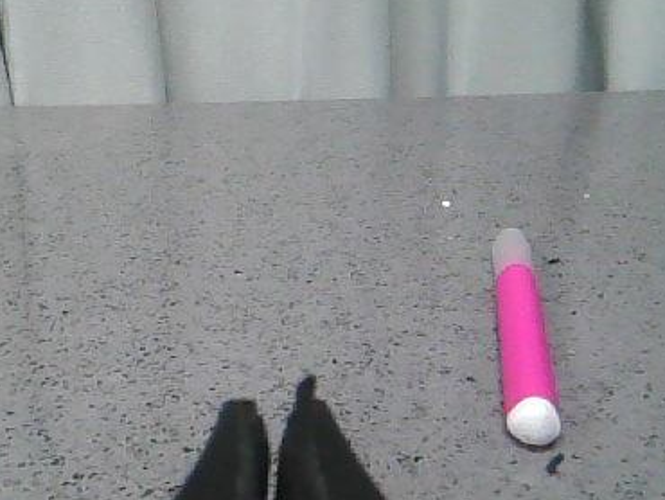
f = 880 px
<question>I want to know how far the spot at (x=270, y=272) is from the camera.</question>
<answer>374 millimeters from the camera.</answer>
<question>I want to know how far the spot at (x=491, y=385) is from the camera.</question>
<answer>301 millimeters from the camera.</answer>
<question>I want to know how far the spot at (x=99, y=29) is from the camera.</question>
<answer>585 millimeters from the camera.</answer>
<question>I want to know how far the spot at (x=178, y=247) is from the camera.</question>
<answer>395 millimeters from the camera.</answer>
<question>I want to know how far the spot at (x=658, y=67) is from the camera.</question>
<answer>642 millimeters from the camera.</answer>
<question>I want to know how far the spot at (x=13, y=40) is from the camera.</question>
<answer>583 millimeters from the camera.</answer>
